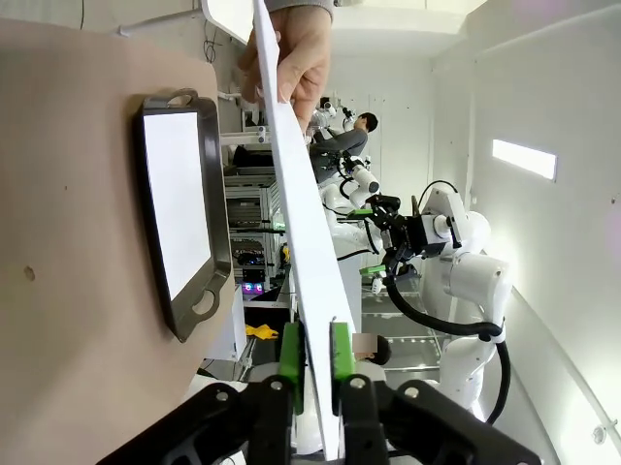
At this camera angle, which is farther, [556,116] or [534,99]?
[534,99]

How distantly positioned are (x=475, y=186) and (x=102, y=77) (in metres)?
3.957

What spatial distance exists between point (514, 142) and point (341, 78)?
300.4cm

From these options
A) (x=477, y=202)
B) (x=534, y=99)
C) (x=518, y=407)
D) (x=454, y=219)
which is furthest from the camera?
(x=477, y=202)

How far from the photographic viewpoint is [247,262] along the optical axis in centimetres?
252.2

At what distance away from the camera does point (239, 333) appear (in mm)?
2303

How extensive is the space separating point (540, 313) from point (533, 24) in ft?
7.266

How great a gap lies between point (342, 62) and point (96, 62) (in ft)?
16.613

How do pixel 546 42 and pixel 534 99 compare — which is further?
pixel 534 99

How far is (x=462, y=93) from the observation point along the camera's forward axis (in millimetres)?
3722

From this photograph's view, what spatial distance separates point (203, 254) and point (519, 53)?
292.1 cm

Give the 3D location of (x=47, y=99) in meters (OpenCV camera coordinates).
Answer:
(-0.262, -0.135, 0.259)

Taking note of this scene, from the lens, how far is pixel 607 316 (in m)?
1.444

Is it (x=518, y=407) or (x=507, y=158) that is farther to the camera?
(x=507, y=158)

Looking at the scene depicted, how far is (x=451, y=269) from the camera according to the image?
65.7 cm

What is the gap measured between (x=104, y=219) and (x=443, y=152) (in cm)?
488.6

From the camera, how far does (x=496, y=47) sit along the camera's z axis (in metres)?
2.613

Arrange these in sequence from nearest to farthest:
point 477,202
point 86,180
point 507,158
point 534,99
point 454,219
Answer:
point 86,180, point 454,219, point 534,99, point 507,158, point 477,202

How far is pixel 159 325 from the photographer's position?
1.676ft

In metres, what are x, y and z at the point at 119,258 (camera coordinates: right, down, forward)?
(-0.248, 0.030, 0.410)

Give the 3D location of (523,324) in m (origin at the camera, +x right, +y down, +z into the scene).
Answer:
(1.800, 0.751, 2.517)

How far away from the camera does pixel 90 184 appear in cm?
34.8

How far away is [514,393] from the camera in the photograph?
2.495 meters
